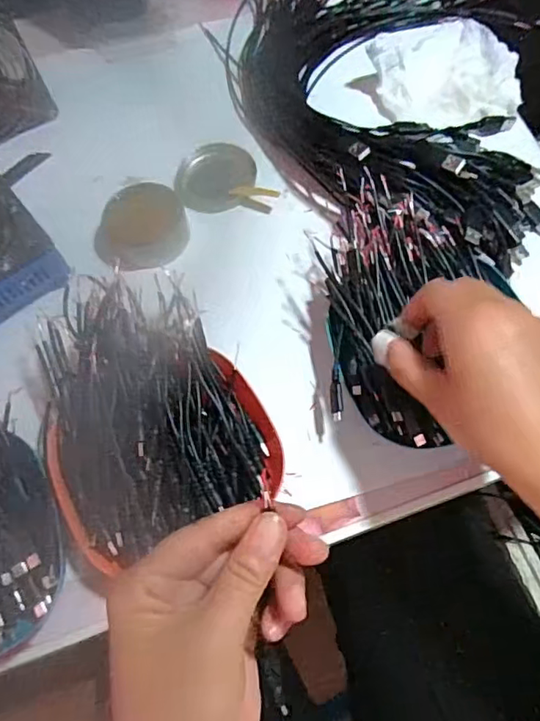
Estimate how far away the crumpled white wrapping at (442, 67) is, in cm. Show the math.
Endpoints: (368, 56), (518, 57)
True size ≈ 13.5 cm
Apparent size = √((518 − 368)² + (57 − 56)²) = 150 px
Focal length ≈ 570 px
Depth = focal length × true size / apparent size = 570 × 13.5 / 150 = 51.3 cm
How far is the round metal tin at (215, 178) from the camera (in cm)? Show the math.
Endpoints: (175, 178), (257, 178)
True size ≈ 7.0 cm
Apparent size = 257 − 175 = 82 px
Depth = focal length × true size / apparent size = 570 × 7.0 / 82 = 48.7 cm
